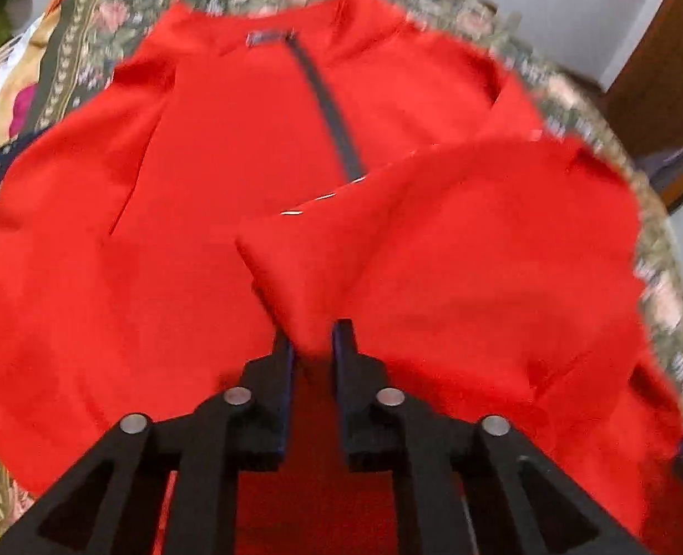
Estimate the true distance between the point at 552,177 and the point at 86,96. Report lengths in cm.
Close to 43.7 cm.
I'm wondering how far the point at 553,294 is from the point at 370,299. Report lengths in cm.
roughly 9.5 cm
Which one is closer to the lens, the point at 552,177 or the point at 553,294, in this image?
The point at 553,294 is the nearer one.
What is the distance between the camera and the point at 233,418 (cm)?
The camera is 7.3 cm from the point at 233,418.
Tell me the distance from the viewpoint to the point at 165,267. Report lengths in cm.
It's 15.8 cm away.
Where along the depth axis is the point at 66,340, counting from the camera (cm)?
Depth: 14.3 cm.
